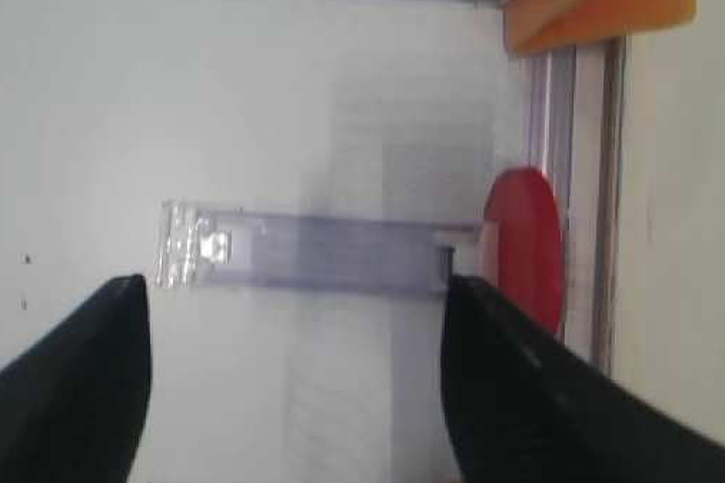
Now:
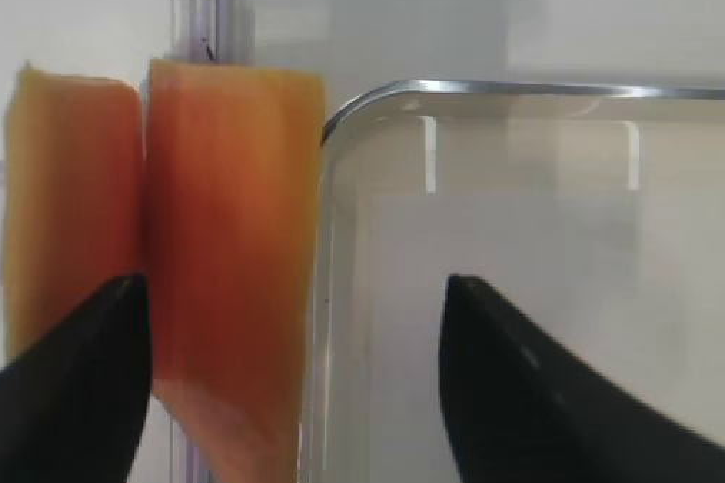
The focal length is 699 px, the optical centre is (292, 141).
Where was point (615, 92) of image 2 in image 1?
out of view
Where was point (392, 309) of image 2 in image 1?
[659, 40]
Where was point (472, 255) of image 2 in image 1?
[709, 7]
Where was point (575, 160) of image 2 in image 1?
out of view
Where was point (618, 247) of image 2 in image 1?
out of view
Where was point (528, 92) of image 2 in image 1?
out of view
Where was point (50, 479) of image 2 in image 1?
on the gripper
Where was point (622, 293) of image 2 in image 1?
out of view
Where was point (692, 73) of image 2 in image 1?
out of view
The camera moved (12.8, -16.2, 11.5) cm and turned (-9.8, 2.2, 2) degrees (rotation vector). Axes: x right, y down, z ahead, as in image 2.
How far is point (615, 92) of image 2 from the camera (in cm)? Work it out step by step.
Match in image 1: out of view, so can't triangulate
Estimated depth ≈ 19.8 cm
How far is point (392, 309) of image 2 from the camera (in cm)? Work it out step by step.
Match in image 1: (659, 40)
Lens distortion: small
Corrected for the turn = (659, 40) rotated by (9.8, -2.2, -2) degrees = (634, -96)
Disparity in y = -96 - 309 = -405 px
Pixels from centre = -96 - 141 = -237 px
Depth = (focal length × move down - pixels from centre × move ahead) / disparity = (699 × (-16.2) - (-237) × 11.5) / (-405) = (-11323.8 - (-2725.5)) / (-405) = -8598.3 / (-405) = 21.2 cm
